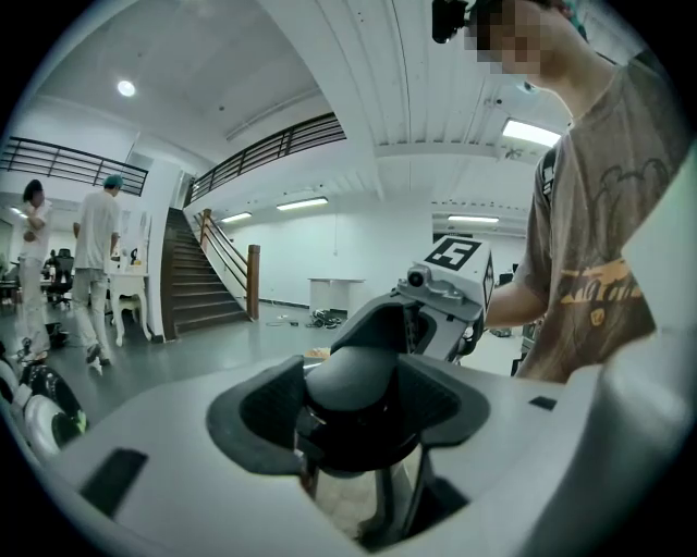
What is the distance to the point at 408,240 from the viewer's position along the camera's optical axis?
302.4cm

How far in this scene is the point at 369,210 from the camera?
3243 mm

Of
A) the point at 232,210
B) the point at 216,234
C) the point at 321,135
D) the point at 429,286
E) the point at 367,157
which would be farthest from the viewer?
the point at 232,210

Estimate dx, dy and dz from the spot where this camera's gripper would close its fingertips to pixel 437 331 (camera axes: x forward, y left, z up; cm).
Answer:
(2.3, -7.1, 0.4)

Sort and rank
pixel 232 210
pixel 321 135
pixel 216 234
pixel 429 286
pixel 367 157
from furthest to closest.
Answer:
pixel 232 210, pixel 216 234, pixel 321 135, pixel 367 157, pixel 429 286

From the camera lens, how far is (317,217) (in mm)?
3604

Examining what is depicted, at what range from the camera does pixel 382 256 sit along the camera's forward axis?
10.402 feet

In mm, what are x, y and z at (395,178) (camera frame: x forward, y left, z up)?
(2657, -848, 1767)

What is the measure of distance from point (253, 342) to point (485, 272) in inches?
86.78

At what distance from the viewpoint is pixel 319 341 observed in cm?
197.0

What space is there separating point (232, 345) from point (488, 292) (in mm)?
2196

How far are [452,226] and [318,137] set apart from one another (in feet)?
13.674

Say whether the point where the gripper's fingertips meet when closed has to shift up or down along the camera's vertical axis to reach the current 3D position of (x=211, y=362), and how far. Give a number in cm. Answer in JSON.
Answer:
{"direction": "down", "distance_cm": 75.3}

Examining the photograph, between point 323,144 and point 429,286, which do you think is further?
point 323,144

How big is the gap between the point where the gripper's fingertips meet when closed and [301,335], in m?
2.238

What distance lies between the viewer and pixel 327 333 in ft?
7.383

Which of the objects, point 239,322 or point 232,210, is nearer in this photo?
point 239,322

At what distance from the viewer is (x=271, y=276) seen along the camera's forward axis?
3.997 metres

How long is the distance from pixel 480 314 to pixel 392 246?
3130 mm

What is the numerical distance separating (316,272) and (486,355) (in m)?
3.485

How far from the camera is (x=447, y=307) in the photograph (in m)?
0.147

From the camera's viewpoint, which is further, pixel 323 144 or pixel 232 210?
pixel 232 210

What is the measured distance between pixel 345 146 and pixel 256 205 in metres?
2.963

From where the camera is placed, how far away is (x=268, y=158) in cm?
266.9

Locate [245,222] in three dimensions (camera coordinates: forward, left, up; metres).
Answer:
(4.313, 3.104, 1.615)

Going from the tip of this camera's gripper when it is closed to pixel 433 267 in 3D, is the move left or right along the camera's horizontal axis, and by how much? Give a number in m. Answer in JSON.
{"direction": "right", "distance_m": 0.087}

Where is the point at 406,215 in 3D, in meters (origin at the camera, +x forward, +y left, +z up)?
(3.025, -1.136, 1.190)
